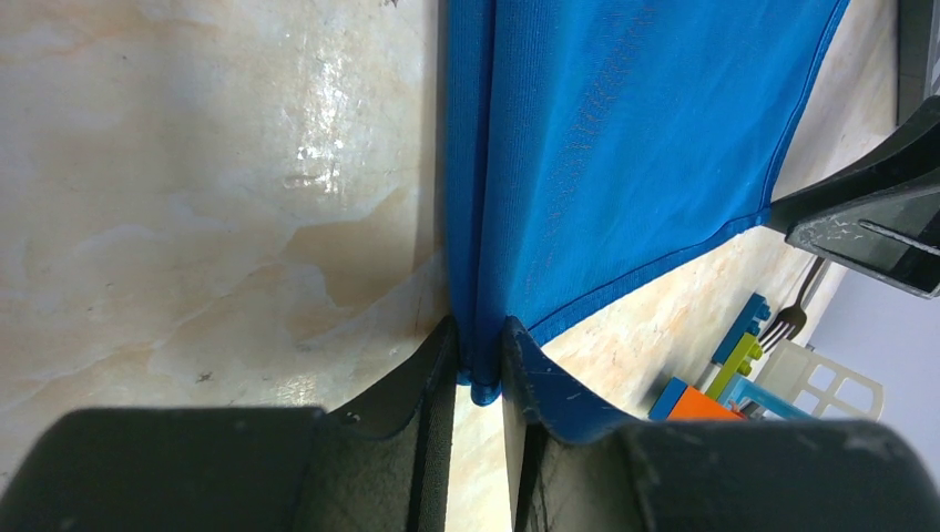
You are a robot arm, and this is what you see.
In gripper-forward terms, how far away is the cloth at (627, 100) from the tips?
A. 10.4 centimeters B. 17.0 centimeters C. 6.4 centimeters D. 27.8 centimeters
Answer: C
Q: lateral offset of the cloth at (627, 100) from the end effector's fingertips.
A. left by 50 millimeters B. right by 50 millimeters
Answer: B
